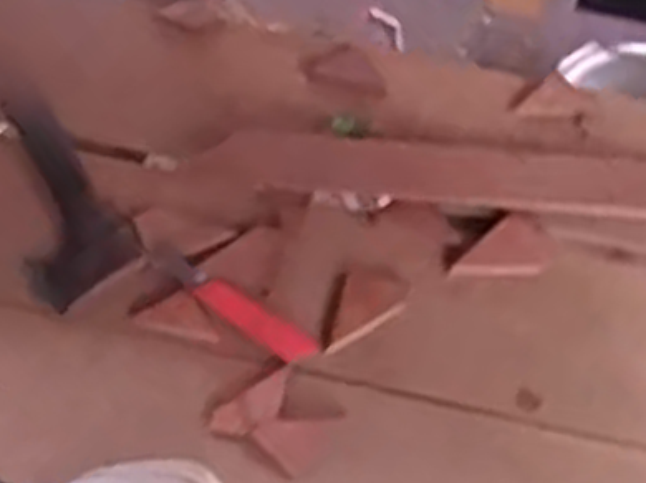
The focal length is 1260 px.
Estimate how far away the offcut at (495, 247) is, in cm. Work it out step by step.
Edges: (453, 259), (550, 259)
Real size: about 10.3 cm
Apparent size = 550 - 453 = 97 px
Distance from the camera = focal length * real size / apparent size = 1260 * 10.3 / 97 = 133.8 cm
